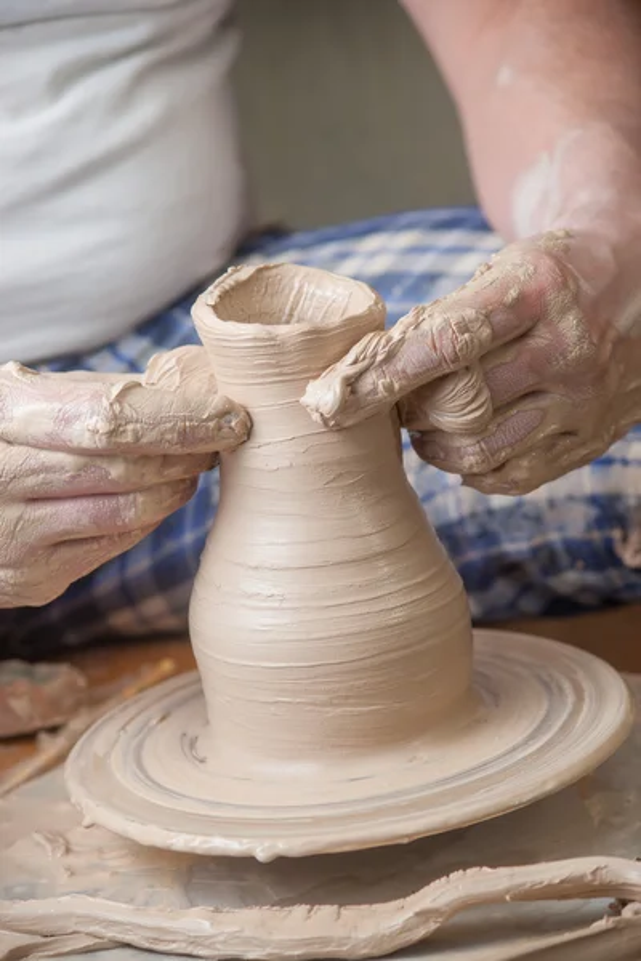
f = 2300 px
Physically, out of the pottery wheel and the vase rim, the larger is the pottery wheel.
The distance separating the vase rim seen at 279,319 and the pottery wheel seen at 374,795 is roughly 23.3 centimeters.
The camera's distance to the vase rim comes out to 110.3 centimeters.
